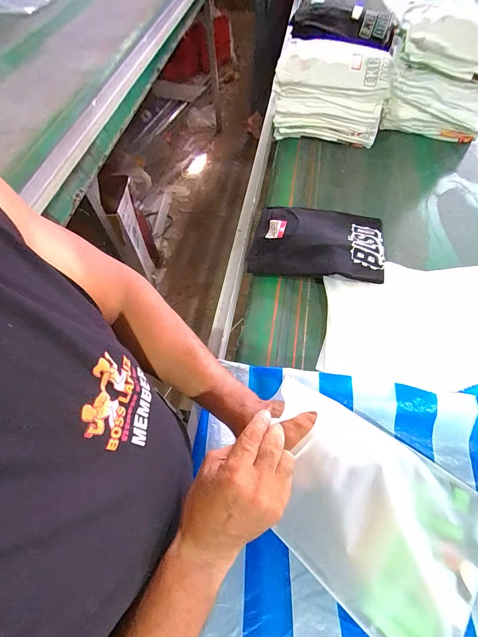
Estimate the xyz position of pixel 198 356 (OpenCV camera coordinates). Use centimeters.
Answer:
(-5.3, 5.4, 40.4)

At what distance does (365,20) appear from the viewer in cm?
94.4

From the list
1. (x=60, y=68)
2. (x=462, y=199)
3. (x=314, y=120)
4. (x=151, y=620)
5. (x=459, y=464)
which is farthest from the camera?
(x=60, y=68)

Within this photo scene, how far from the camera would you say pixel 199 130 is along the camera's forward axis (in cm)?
252.1

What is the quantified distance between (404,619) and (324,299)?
50.0cm

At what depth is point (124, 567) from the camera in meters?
0.210

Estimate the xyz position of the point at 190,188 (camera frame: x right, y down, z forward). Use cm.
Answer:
(-31.7, -88.0, 216.9)

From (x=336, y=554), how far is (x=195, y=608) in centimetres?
17.1

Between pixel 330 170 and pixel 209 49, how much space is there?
2.083 meters

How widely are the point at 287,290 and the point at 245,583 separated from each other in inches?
19.02

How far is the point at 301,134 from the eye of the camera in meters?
0.912

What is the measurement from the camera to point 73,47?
49.52 inches

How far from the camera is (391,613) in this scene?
1.051ft

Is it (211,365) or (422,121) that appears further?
(422,121)

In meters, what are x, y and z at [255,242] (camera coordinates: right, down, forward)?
(0.042, -0.164, 0.678)

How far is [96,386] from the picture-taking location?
0.231 metres

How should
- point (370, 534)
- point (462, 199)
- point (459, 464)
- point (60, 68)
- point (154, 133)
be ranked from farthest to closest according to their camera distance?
point (154, 133), point (60, 68), point (462, 199), point (459, 464), point (370, 534)

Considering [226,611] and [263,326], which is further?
[263,326]

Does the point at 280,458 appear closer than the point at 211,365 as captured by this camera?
Yes

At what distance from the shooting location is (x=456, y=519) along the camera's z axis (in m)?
0.362

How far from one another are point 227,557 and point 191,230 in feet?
6.330

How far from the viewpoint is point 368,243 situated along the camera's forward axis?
2.091 ft
